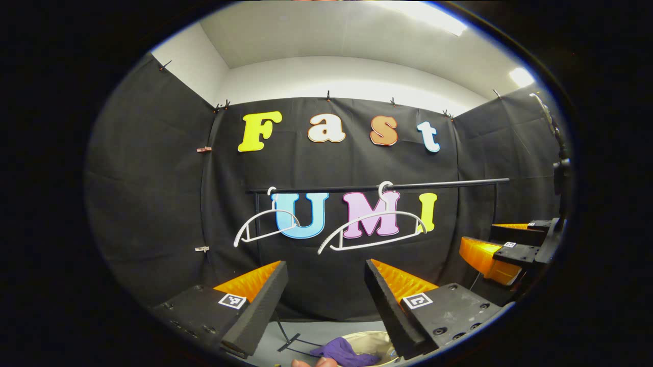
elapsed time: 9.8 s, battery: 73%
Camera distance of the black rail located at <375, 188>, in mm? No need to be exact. approx. 442 millimetres
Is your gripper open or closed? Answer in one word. Open
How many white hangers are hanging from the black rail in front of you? There are two white hangers on the rail.
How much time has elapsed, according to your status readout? The elapsed time is 9.8 s.
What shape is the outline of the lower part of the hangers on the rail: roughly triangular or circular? The lower part of each hanger is roughly triangular.
